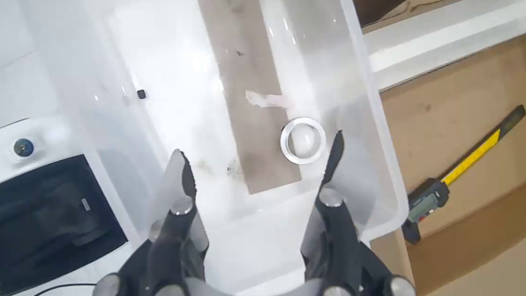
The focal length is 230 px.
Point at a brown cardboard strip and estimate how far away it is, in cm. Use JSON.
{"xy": [244, 69], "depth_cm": 23.1}
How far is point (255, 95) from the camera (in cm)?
23.6
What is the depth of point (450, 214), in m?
0.281
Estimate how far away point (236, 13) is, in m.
0.221
